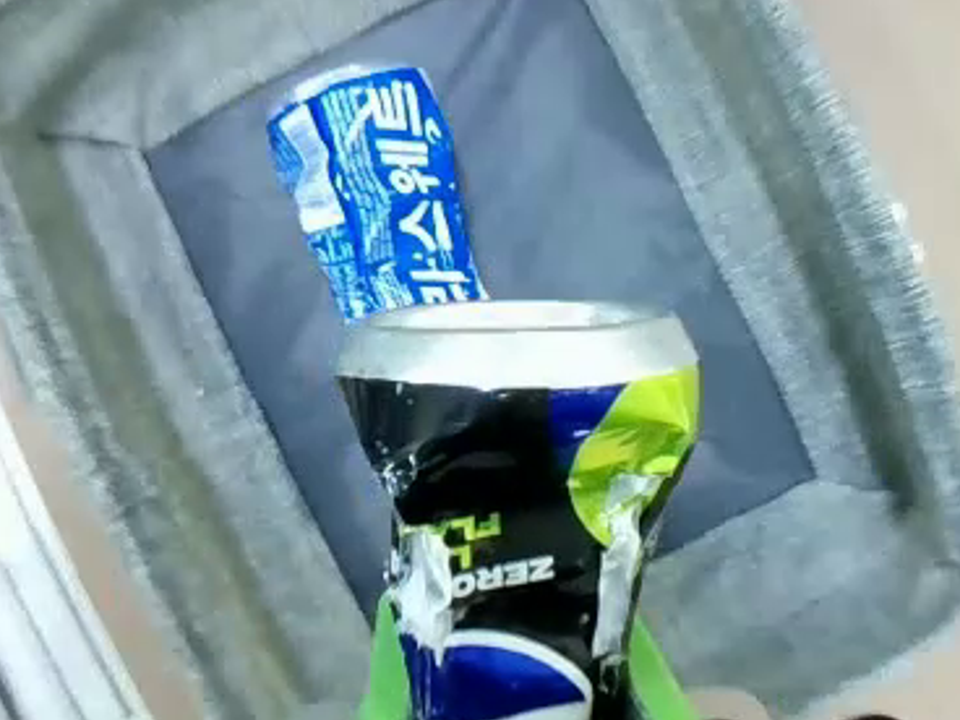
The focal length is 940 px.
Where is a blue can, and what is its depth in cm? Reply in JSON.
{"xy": [358, 139], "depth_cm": 25.4}
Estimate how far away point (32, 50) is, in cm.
25.6
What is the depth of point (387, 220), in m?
0.256
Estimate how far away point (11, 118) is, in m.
0.268
